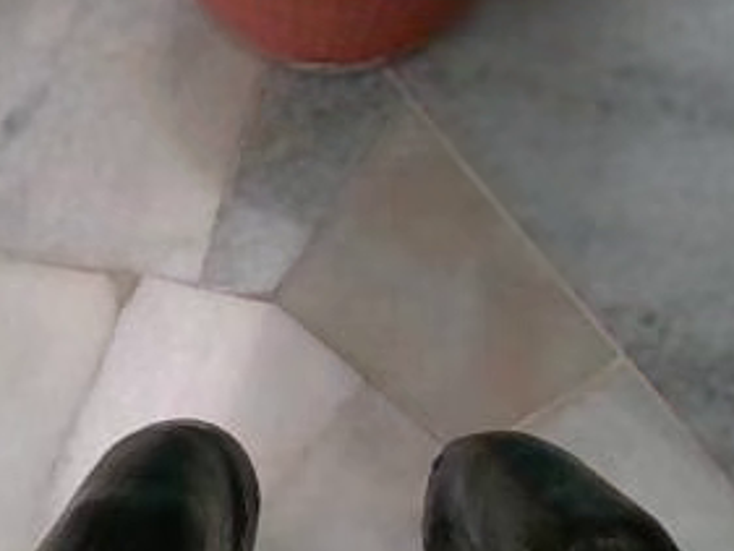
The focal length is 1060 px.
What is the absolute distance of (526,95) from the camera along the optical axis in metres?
0.670

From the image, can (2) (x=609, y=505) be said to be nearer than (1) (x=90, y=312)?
Yes

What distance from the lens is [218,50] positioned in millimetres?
653

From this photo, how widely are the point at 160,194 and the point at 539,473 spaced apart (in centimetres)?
57.5

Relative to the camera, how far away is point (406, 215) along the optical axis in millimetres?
653

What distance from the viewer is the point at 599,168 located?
2.197ft

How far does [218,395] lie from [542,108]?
0.869 feet

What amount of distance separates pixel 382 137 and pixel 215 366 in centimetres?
17.3

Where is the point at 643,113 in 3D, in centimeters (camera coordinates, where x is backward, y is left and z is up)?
(-67.7, -16.8, 9.7)

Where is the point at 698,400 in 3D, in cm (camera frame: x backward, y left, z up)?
(-65.4, -20.1, -7.8)

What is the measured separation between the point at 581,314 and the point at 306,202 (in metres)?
0.181

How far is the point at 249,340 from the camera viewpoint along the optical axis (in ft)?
2.077

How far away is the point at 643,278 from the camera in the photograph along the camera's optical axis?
0.663m

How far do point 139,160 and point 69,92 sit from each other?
60mm

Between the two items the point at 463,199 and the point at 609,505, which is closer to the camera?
the point at 609,505

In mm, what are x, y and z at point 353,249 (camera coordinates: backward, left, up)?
(-647, 9, 15)

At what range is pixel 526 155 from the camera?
0.666 metres

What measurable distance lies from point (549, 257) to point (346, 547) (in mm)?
216

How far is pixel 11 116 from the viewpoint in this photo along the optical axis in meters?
0.634

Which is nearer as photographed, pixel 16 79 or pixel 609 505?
pixel 609 505

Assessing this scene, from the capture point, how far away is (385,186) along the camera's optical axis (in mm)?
654
